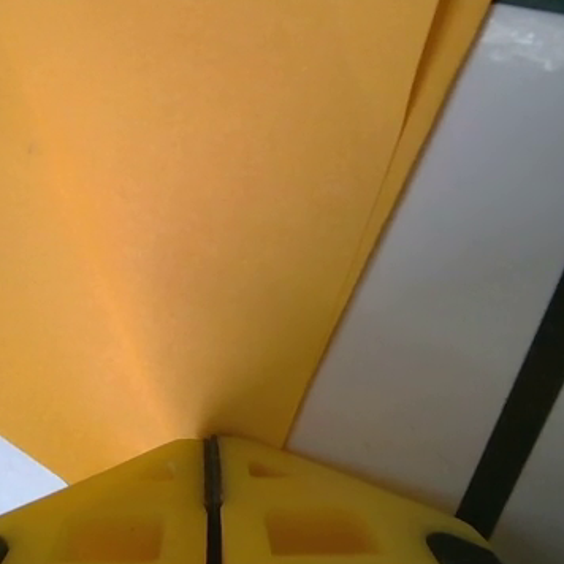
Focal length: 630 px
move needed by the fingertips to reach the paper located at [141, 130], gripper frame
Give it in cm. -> left by 1.0 centimeters, up by 4.8 centimeters and forward by 1.2 centimeters
